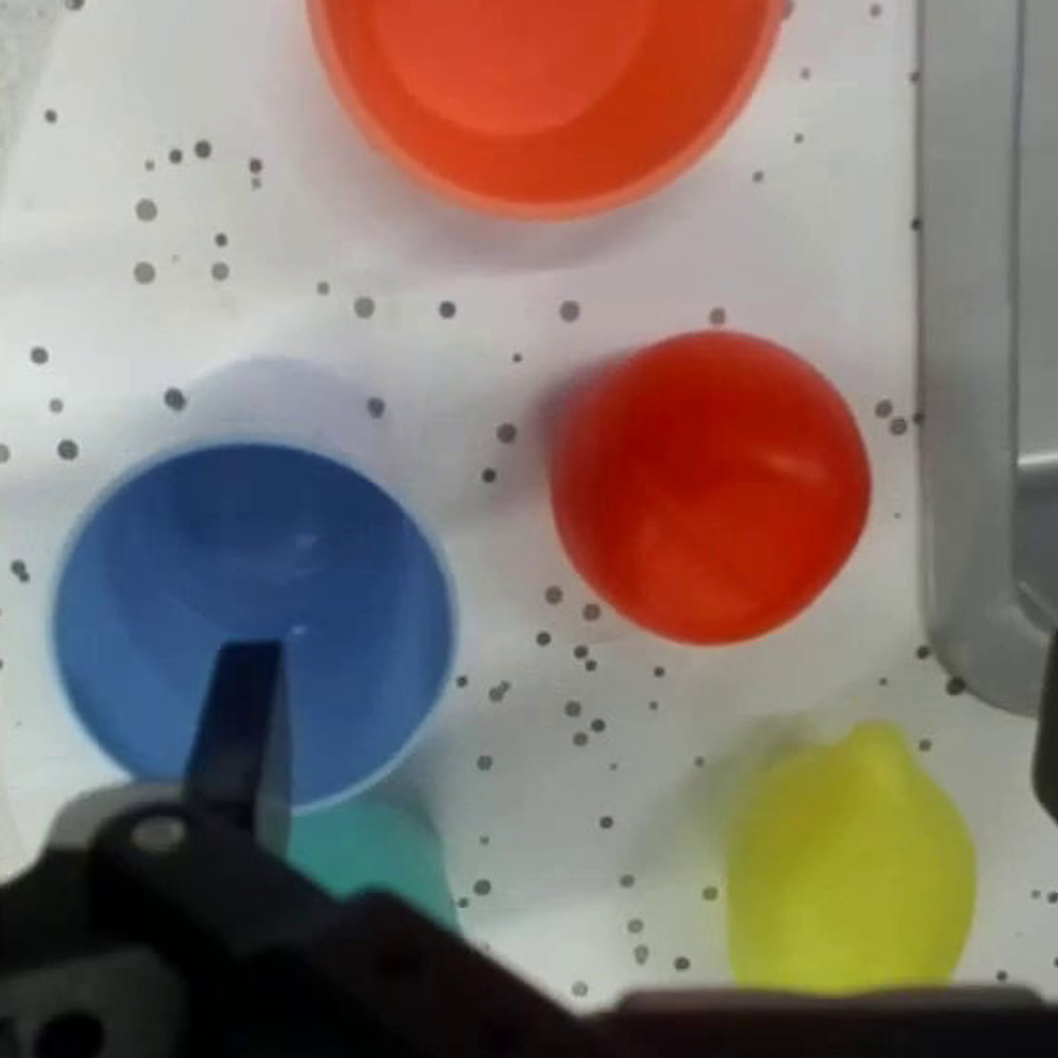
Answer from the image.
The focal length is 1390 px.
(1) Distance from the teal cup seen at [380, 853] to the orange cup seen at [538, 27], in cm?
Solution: roughly 12.9 cm
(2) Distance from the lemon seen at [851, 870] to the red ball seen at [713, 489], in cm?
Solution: roughly 6.5 cm
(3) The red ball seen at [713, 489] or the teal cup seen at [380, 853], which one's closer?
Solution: The red ball.
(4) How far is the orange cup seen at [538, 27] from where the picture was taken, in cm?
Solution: Its depth is about 20.4 cm.
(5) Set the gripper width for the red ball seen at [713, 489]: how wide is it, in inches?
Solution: Maybe 1.8 in.
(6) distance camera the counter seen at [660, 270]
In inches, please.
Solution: It's roughly 8.5 in from the lens.
